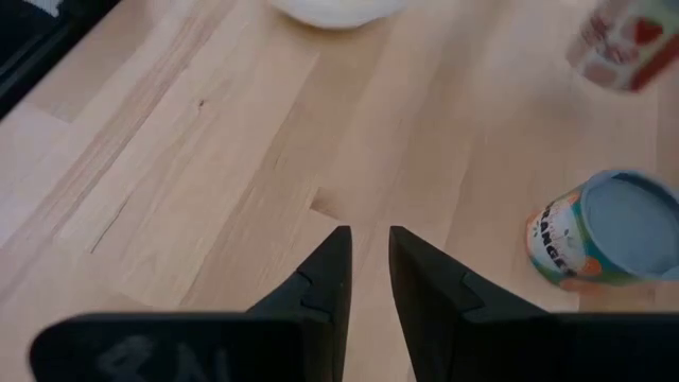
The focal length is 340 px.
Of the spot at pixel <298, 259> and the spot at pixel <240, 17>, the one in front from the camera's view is the spot at pixel <298, 259>.
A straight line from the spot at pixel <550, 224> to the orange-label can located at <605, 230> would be 3 cm long.
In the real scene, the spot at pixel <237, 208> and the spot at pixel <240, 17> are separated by 18 cm, point to point.
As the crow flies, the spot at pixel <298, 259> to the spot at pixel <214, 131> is 12 cm.
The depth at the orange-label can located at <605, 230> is 19 cm.
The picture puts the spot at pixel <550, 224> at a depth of 21 cm.
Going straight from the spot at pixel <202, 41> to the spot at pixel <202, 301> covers 21 cm.
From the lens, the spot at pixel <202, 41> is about 29 cm away.
